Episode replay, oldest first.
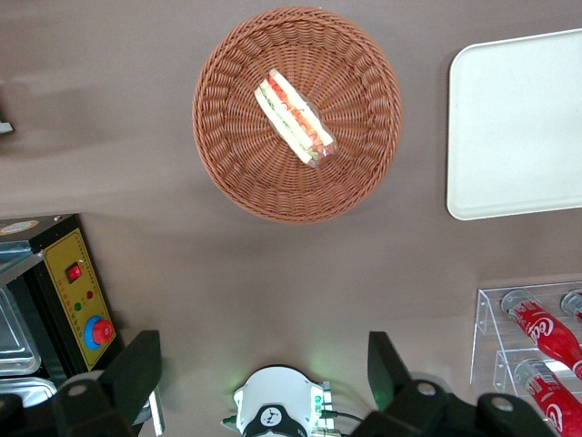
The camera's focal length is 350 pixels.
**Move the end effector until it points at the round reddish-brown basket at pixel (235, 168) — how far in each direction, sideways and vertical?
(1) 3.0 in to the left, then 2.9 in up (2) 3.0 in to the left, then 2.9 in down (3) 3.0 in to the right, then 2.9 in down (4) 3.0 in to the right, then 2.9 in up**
(1) 3.0 in to the left, then 2.9 in up

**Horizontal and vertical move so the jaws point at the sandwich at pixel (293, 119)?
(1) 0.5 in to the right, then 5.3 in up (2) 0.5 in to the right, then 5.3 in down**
(1) 0.5 in to the right, then 5.3 in up

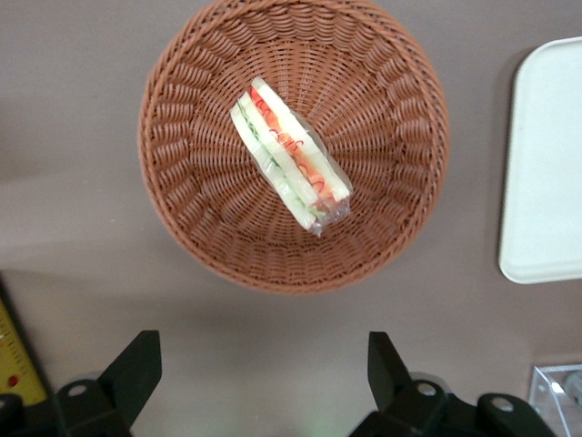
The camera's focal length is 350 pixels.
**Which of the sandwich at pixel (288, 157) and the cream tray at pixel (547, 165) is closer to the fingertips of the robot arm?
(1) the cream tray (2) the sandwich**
(2) the sandwich

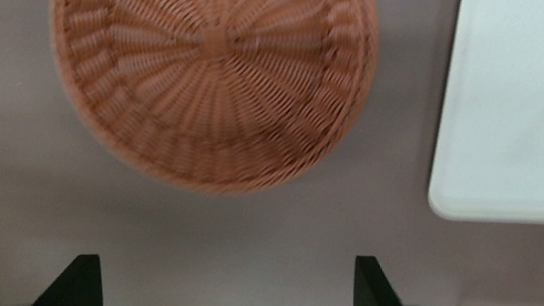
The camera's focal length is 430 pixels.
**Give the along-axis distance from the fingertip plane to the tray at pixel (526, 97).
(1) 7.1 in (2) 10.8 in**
(2) 10.8 in

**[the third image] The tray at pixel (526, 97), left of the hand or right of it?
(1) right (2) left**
(1) right

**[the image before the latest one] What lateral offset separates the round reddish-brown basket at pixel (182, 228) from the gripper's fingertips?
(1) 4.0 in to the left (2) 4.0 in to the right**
(1) 4.0 in to the left

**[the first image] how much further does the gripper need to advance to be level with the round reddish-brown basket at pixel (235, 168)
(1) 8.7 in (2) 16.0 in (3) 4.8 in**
(2) 16.0 in

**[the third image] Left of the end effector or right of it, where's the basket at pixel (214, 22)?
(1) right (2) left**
(2) left

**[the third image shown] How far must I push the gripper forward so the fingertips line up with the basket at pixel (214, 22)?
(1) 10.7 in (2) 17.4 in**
(1) 10.7 in

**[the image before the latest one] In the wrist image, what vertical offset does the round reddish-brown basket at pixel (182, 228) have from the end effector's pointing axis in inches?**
0.5 in up

